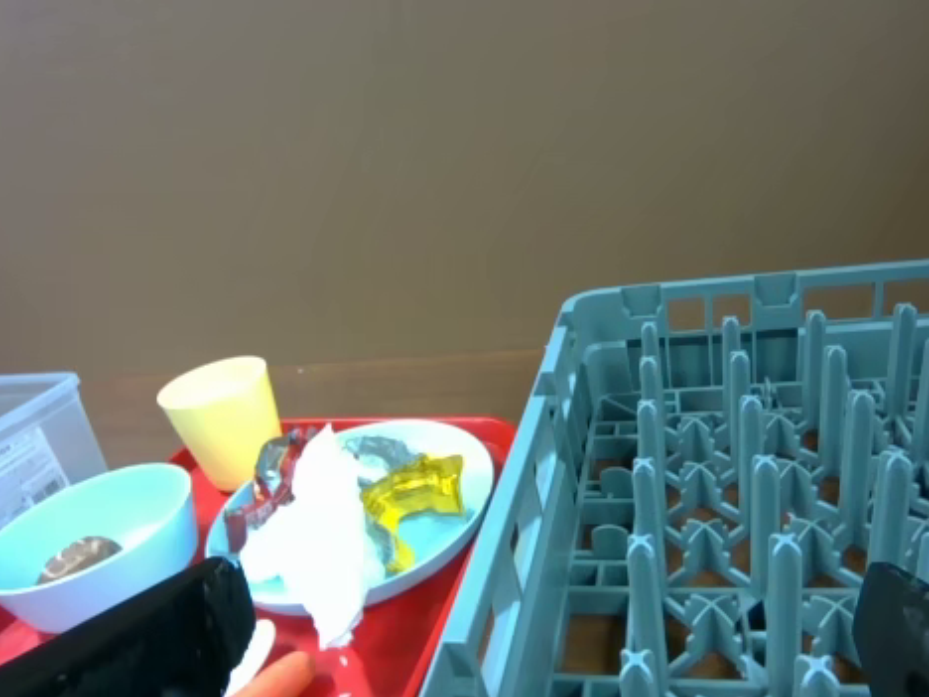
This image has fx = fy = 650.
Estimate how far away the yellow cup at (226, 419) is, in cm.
43.3
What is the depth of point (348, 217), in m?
0.634
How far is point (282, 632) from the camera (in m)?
0.343
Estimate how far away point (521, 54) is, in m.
0.546
